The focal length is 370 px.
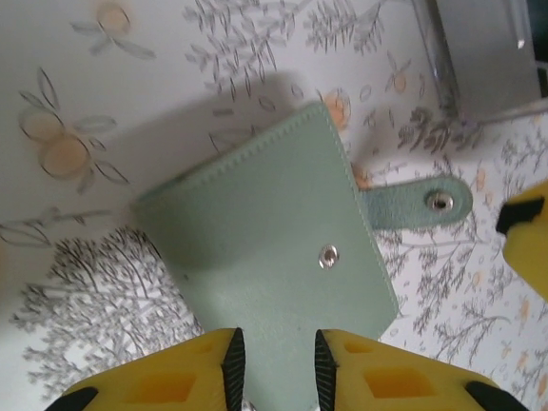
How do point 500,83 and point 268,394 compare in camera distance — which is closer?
point 268,394

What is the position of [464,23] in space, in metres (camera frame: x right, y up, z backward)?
(0.093, 0.089, -0.180)

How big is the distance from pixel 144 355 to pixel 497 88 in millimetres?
205

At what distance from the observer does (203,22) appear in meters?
0.123

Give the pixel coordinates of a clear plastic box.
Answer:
(485,48)

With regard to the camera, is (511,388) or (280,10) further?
(511,388)

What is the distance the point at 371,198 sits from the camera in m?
0.156

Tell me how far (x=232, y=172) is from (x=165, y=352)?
5.5 centimetres

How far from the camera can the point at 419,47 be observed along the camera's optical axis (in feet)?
0.619

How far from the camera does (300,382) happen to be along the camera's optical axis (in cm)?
13.9

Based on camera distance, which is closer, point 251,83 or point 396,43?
point 251,83

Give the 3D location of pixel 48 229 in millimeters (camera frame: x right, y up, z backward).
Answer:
(-64, -7, -104)

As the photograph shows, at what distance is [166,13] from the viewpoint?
0.382ft

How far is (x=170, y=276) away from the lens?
0.125 meters

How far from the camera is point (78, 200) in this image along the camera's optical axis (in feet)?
0.354

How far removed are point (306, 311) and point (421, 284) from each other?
0.106 meters

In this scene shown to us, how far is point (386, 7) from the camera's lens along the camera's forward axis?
0.172 m

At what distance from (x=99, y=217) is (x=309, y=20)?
10.9cm
